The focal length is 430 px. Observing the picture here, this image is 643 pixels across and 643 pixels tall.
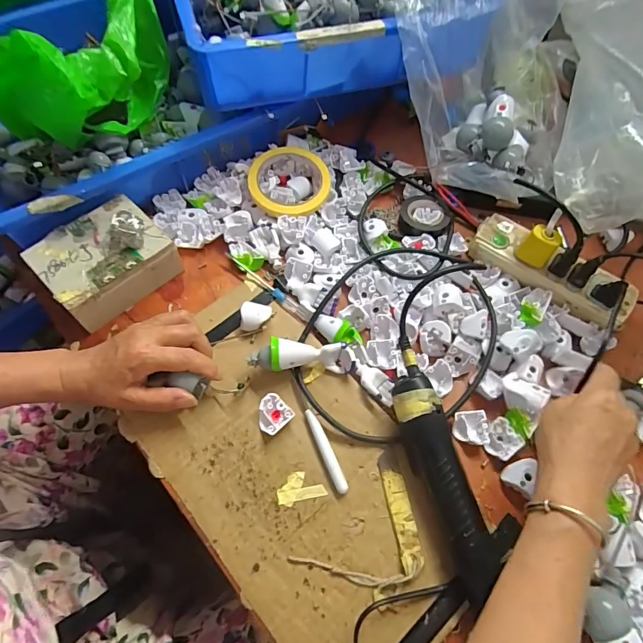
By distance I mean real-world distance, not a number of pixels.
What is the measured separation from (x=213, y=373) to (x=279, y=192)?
0.25 metres

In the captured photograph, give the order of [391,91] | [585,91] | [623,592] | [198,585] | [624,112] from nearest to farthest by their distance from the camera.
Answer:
[623,592] < [624,112] < [585,91] < [198,585] < [391,91]

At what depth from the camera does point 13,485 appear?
43.5 cm

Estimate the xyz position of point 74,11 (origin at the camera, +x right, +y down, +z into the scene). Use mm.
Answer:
(-350, -440, 609)

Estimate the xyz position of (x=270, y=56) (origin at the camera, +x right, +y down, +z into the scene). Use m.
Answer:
(-0.054, -0.283, 0.458)

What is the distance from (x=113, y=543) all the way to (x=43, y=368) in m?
0.30

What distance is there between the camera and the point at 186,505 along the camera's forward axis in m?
0.38

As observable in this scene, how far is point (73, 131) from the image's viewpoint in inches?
18.44

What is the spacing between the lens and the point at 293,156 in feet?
1.80

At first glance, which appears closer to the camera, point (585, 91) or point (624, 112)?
point (624, 112)

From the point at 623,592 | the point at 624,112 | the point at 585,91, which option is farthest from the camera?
the point at 585,91

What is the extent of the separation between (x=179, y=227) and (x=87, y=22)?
1.226 feet

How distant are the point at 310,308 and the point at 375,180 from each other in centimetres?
21.0

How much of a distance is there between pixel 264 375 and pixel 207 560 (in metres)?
0.34

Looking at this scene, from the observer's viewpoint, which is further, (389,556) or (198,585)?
(198,585)

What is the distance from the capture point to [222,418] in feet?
1.35

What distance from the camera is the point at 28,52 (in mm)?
403

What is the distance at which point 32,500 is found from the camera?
0.45 m

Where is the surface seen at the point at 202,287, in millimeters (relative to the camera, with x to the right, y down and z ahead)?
(-134, -39, 485)

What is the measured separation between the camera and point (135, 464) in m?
0.63

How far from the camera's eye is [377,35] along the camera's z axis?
0.47 metres

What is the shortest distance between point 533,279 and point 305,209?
0.27 m

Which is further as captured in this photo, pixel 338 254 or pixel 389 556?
pixel 338 254
